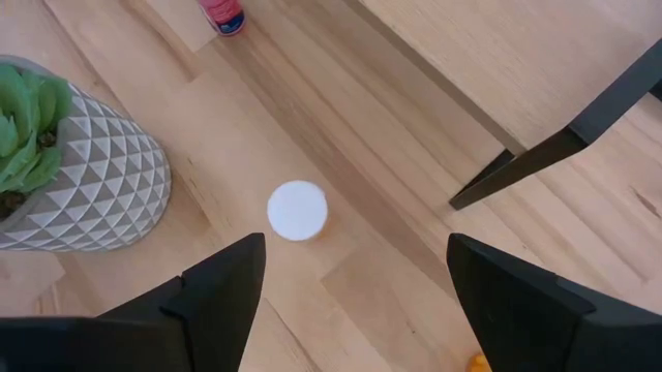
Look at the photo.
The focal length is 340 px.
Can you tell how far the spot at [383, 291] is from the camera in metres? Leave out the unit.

0.294

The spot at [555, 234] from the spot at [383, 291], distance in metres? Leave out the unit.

0.159

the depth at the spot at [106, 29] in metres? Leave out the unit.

0.380

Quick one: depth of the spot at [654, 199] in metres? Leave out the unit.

0.289

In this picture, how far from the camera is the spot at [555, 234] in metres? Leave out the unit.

0.291

